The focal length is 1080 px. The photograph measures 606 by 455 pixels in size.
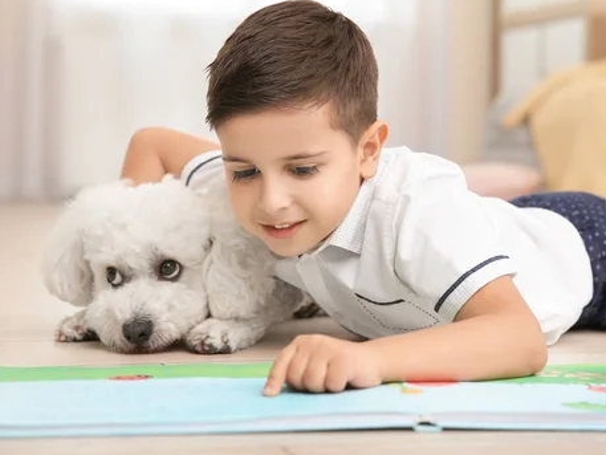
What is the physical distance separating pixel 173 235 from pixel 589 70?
292 centimetres

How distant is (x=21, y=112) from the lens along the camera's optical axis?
15.3 feet

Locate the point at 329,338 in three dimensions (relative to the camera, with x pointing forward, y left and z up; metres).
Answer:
(1.01, -0.02, -0.10)

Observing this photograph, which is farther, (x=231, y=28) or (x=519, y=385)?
(x=231, y=28)

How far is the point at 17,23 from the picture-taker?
463cm

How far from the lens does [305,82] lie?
1.16 meters

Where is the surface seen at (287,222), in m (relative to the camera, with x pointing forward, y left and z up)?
(1.19, 0.02, 0.01)

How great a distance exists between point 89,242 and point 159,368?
8.6 inches

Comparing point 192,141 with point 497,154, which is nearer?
point 192,141

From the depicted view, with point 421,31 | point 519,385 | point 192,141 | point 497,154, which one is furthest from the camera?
point 421,31

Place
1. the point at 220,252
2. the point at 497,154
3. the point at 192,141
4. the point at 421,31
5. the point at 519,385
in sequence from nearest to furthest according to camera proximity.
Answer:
the point at 519,385 < the point at 220,252 < the point at 192,141 < the point at 497,154 < the point at 421,31

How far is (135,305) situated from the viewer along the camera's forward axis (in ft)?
4.21

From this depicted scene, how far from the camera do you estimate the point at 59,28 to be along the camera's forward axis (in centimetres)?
461

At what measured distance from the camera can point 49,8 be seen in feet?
15.1

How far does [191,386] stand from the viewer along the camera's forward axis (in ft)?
3.46

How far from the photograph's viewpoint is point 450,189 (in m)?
1.23

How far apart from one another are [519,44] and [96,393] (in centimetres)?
441

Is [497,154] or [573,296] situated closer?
[573,296]

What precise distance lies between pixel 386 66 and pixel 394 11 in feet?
0.85

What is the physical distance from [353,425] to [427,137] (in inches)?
173

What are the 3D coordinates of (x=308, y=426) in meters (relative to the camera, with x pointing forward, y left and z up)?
(0.91, 0.00, -0.17)

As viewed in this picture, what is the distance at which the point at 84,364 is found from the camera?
1.26 m

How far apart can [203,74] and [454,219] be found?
12.3ft
